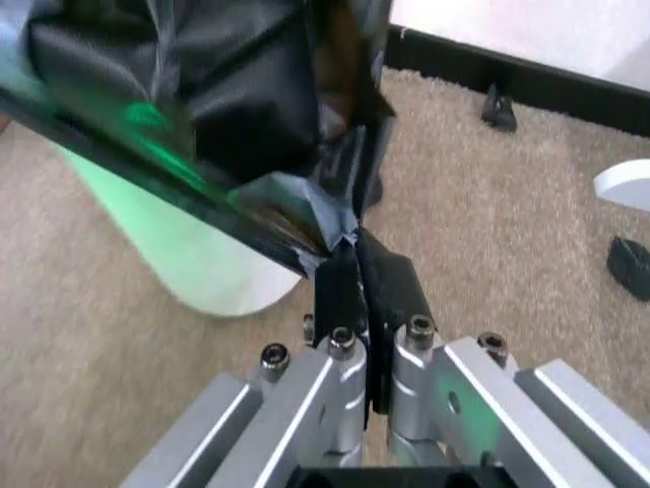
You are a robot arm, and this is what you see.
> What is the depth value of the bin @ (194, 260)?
approximately 26.6 centimetres
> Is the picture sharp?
No, it's a bit soft and grainy.
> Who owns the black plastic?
Can't tell from the photo.
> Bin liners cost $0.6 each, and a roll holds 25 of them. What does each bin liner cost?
Each bin liner costs $0.6.
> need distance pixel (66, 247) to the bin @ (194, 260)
approximately 21.7 centimetres
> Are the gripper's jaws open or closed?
The jaws are closed, pinching the material between them.
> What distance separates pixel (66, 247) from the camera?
approximately 37.2 centimetres
